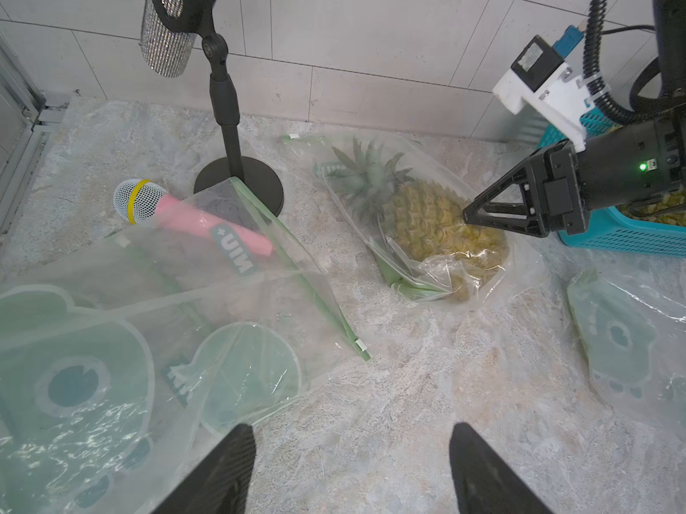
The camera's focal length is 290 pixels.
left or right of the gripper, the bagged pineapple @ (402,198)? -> right
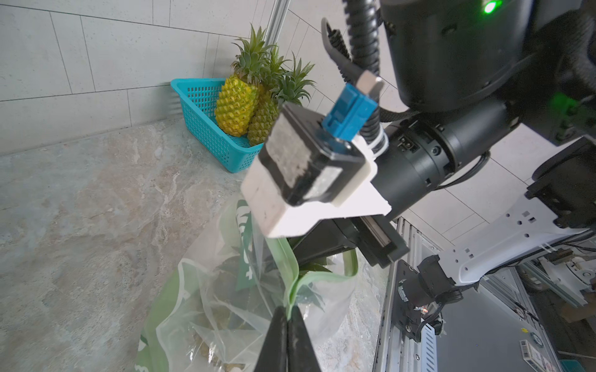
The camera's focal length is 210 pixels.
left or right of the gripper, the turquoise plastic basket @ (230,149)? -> left
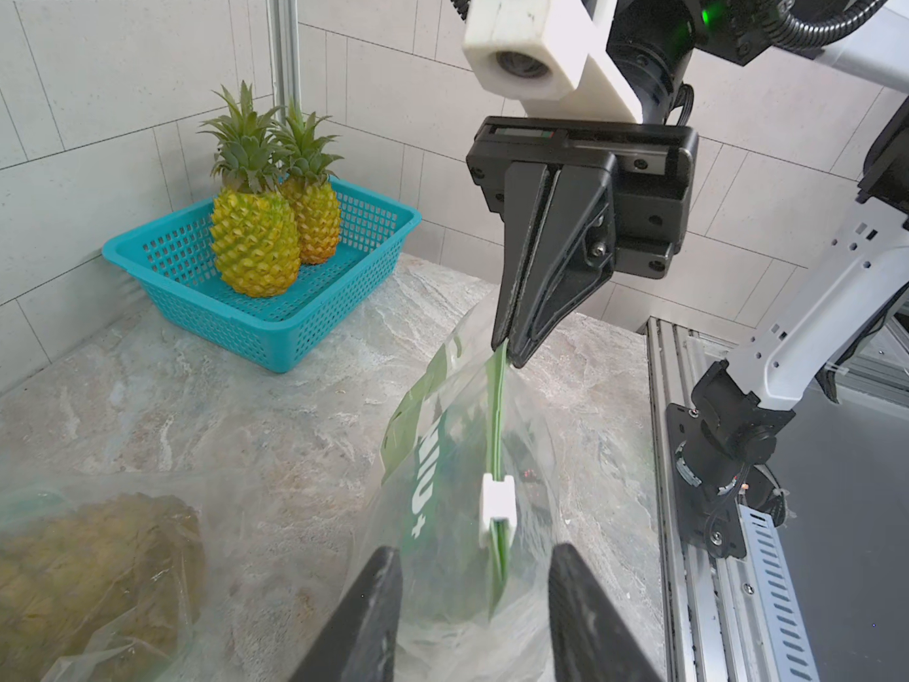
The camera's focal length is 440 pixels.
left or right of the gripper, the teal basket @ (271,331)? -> left
